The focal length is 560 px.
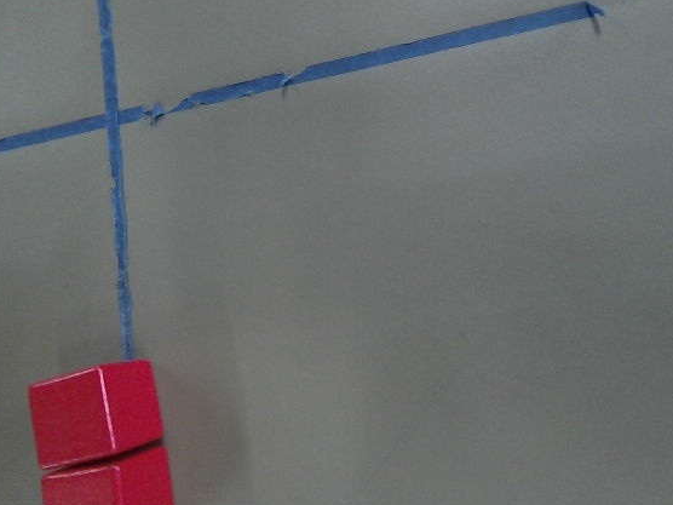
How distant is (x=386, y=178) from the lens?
1.102 ft

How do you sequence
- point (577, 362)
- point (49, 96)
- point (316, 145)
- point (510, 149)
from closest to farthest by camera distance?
point (577, 362), point (510, 149), point (316, 145), point (49, 96)

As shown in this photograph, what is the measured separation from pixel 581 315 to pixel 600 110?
114mm

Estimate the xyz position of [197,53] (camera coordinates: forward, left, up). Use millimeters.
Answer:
(378, 93, 133)

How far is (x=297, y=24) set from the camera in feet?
1.19

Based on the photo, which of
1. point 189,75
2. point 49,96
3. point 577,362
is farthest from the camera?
point 49,96

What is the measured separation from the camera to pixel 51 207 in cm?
39.6

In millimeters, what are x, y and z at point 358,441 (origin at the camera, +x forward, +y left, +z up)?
(325, -13, -110)

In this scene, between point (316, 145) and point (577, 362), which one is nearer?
point (577, 362)

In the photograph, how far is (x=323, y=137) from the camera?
34.9cm

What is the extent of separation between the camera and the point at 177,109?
37.8cm

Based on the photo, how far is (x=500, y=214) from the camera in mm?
317

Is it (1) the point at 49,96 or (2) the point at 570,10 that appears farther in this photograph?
(1) the point at 49,96

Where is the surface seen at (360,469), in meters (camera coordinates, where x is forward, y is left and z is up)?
(0.323, -0.014, -0.125)

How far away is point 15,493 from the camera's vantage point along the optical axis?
0.38m

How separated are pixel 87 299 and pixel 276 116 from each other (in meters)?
0.18

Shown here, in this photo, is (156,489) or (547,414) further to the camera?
(156,489)

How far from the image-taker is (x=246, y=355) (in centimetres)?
34.8

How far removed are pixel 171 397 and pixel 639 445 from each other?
27.2 cm

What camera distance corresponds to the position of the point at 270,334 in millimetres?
345

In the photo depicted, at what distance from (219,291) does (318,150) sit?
0.356 feet

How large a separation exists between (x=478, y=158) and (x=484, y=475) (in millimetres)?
178

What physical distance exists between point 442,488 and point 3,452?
296 mm
